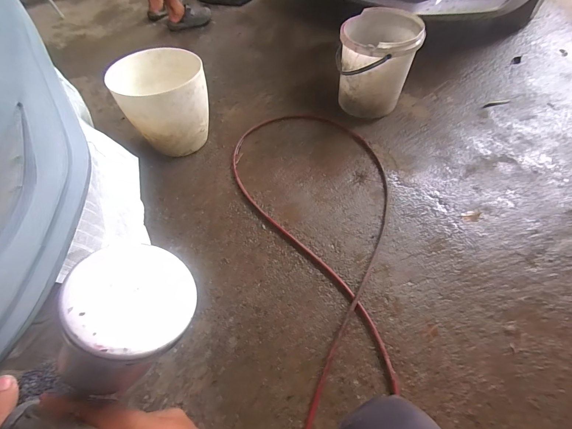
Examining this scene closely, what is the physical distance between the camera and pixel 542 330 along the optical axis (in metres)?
0.722

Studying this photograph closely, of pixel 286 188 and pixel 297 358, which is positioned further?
pixel 286 188

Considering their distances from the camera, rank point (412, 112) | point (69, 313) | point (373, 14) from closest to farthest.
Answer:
point (69, 313), point (373, 14), point (412, 112)

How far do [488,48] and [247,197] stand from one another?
1518 mm

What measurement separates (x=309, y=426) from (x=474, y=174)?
0.957 metres

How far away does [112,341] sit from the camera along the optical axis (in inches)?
6.32

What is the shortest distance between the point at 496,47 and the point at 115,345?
80.84 inches

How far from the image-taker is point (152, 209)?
995mm

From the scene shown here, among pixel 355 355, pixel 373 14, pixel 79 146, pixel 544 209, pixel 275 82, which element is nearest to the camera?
pixel 79 146

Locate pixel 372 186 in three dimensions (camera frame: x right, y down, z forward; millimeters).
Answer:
(310, -100, 1024)

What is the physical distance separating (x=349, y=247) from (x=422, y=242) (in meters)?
0.229

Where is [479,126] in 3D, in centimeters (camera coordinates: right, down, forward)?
(78.8, -35.8, 115.8)

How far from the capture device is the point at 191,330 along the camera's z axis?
2.522 feet

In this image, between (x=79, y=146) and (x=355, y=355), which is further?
(x=355, y=355)

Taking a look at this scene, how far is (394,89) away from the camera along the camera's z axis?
43.57 inches

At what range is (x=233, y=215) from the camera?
38.64 inches

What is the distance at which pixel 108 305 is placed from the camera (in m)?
0.171

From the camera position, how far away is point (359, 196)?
1.001m

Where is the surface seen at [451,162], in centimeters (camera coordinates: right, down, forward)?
(61.6, -19.3, 106.1)

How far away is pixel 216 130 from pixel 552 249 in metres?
1.235

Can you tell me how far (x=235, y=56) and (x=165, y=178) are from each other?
0.924m

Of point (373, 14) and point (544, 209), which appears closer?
point (544, 209)

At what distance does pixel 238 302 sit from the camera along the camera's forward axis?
2.672 feet
